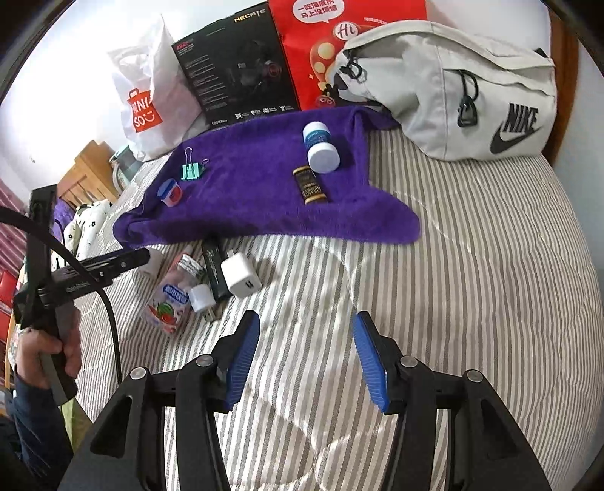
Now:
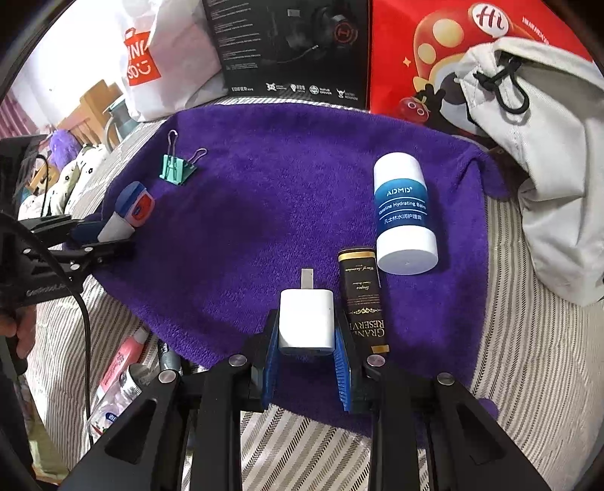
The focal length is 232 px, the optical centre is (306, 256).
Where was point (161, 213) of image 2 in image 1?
[189, 194]
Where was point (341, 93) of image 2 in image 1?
[282, 107]
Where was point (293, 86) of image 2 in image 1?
[252, 111]
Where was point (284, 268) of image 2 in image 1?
[267, 189]
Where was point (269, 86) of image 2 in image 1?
[237, 115]
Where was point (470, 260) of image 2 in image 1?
[357, 150]
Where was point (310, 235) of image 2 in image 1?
[277, 173]
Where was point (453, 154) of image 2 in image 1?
[347, 115]
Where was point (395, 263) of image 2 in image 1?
[318, 162]
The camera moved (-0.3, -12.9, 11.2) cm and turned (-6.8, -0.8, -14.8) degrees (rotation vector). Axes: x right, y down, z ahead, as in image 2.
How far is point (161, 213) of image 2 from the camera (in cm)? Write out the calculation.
In image 1: (189, 194)
Lens distortion: too large to triangulate
Depth by eye ~ 18.3 cm
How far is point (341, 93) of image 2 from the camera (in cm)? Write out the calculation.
In image 1: (282, 107)
Lens distortion: too large to triangulate
Depth by eye ~ 22.3 cm
